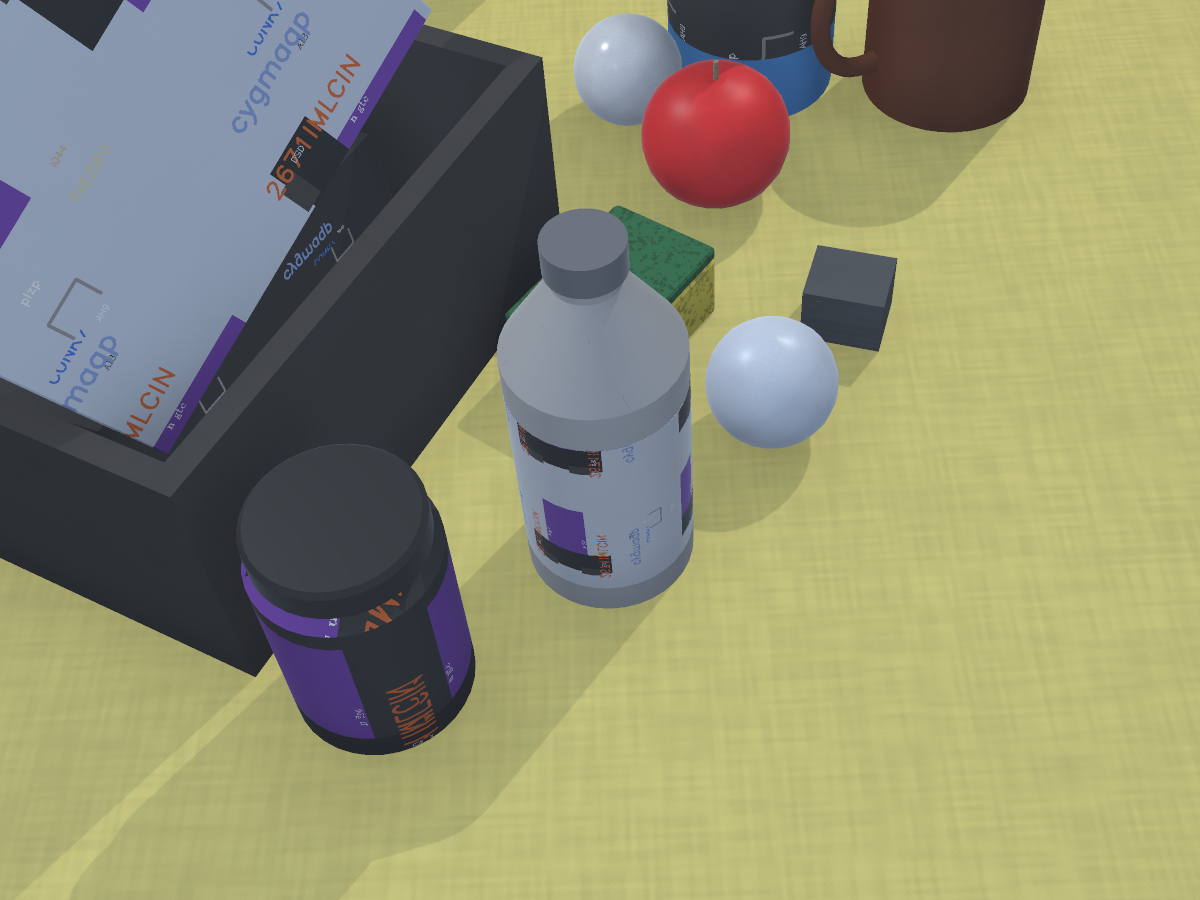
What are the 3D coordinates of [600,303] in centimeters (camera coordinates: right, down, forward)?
(0.0, -4.9, 50.2)

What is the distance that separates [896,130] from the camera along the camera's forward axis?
78.1cm

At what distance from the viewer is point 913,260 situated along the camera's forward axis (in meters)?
0.721

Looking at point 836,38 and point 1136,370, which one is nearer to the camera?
point 1136,370

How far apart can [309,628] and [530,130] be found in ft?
0.857

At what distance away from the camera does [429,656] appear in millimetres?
534

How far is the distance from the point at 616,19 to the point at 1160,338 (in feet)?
1.016

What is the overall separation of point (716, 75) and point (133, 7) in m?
0.306

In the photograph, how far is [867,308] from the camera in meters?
0.667

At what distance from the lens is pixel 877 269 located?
678mm

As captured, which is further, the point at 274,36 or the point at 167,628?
the point at 167,628

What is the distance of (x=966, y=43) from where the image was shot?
28.92 inches

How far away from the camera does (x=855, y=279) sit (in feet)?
2.215

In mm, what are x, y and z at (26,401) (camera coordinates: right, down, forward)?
(-229, -19, 597)

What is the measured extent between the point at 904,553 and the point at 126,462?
30.8 centimetres

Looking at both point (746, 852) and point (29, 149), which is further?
point (746, 852)

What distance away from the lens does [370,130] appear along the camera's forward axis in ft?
2.351
